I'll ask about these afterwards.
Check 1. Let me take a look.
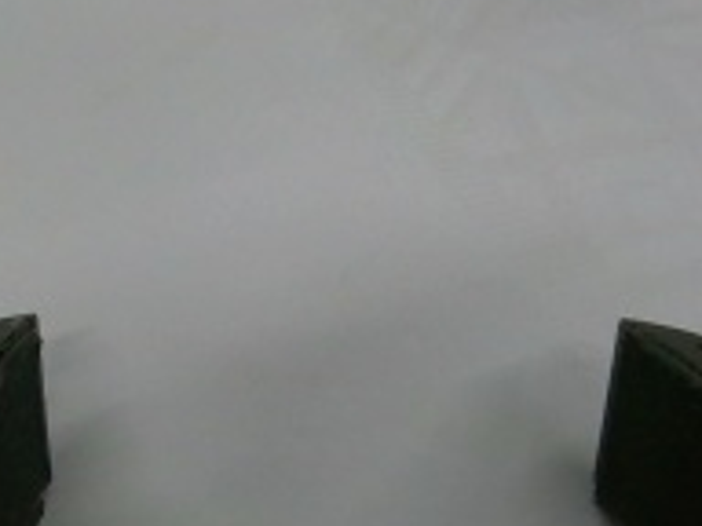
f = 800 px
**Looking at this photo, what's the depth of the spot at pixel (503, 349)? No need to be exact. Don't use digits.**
Twelve centimetres.

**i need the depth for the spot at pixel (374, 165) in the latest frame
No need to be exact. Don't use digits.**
Fourteen centimetres.

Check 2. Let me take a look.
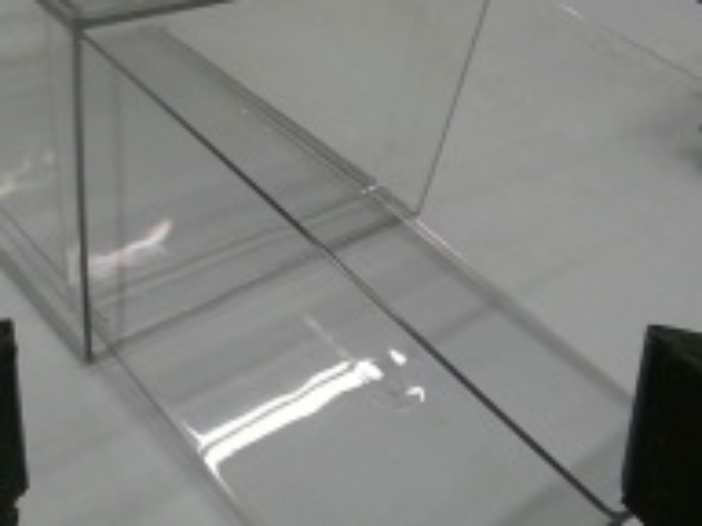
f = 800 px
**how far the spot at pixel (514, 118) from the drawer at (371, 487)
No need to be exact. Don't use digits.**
Twenty-five centimetres.

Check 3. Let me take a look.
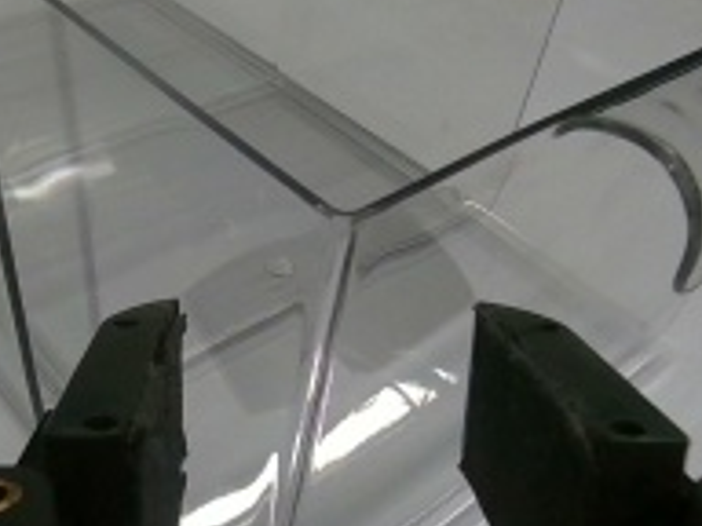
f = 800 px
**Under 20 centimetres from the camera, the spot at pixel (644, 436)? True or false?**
True.

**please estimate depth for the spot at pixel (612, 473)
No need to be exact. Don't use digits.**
Seven centimetres.

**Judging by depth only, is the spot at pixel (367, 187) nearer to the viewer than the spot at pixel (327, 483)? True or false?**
False.

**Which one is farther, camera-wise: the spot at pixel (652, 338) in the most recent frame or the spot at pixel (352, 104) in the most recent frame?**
The spot at pixel (352, 104) in the most recent frame.

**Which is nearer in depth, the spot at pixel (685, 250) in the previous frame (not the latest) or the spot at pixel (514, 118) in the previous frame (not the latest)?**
The spot at pixel (685, 250) in the previous frame (not the latest).

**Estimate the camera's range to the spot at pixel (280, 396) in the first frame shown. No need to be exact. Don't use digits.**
Eleven centimetres.

